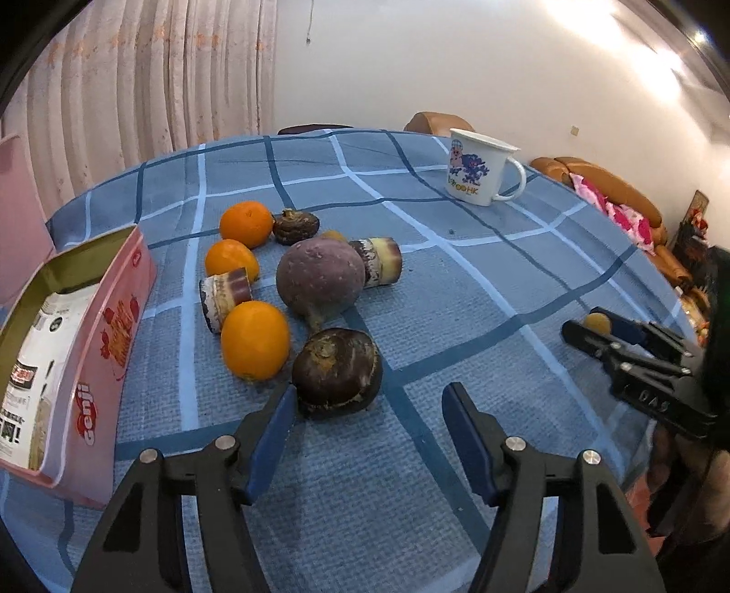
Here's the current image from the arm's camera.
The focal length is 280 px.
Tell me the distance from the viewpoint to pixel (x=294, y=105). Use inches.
76.2 in.
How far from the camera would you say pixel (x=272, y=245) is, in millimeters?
227 mm.
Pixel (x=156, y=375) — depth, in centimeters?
12.6 cm.
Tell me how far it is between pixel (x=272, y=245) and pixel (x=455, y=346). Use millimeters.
169 mm.
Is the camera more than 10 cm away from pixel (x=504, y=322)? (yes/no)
Yes.
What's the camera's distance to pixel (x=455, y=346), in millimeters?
163 mm.
